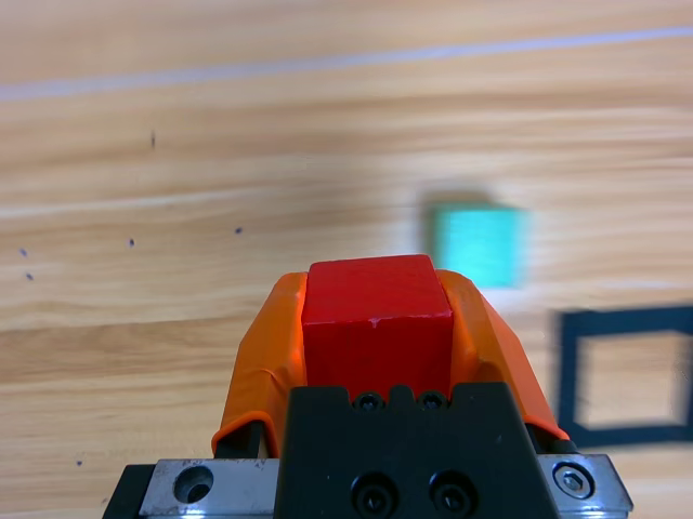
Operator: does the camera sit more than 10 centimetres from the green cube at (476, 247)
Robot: yep
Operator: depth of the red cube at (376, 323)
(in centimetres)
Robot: approx. 11.2 centimetres
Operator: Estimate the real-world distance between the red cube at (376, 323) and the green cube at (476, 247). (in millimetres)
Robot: approx. 119 millimetres
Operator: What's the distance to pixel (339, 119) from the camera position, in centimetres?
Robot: approx. 23.9 centimetres
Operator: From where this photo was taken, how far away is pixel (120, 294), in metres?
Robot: approx. 0.267 metres
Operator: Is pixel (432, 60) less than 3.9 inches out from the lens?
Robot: nope
